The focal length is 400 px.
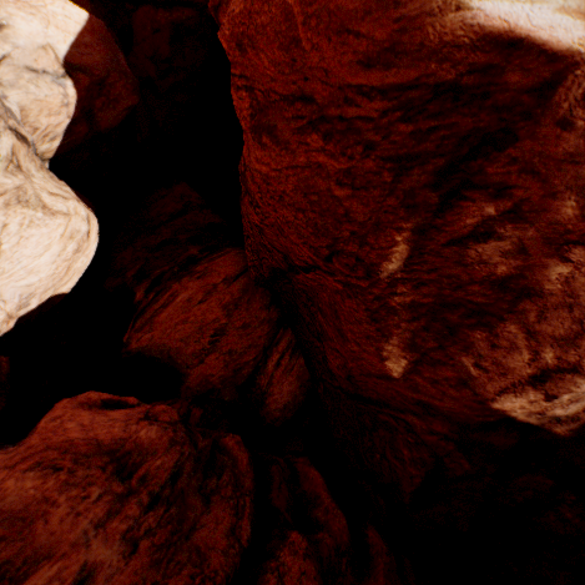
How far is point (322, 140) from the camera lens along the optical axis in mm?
6922

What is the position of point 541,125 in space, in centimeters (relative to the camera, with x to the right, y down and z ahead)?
(322, -216, 506)

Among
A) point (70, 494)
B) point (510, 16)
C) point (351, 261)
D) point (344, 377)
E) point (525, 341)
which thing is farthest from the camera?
point (344, 377)

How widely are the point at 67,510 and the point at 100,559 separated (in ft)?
2.48

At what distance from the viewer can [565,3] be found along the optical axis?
4.70 meters

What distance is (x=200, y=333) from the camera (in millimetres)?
12802

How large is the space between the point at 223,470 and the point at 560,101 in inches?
316

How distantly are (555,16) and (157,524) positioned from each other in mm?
8602

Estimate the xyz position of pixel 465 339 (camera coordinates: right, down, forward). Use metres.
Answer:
(2.97, 0.80, 6.85)

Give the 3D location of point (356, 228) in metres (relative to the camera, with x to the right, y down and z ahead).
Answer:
(1.14, -1.14, 7.07)

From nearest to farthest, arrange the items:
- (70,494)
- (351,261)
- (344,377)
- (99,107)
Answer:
(70,494) < (351,261) < (344,377) < (99,107)

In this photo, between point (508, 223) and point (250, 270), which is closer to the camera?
point (508, 223)

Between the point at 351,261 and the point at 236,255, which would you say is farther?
the point at 236,255

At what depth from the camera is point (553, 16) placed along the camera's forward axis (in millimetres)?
4681

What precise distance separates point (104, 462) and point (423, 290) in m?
5.76

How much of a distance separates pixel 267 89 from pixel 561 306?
21.1 feet

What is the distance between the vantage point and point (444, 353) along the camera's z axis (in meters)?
7.17

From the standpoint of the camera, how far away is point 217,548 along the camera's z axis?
20.6ft

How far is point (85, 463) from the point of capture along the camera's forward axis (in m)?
5.91

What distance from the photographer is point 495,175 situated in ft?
18.3

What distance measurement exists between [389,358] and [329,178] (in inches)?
141

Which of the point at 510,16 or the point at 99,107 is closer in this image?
the point at 510,16

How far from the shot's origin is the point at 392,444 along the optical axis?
31.4ft
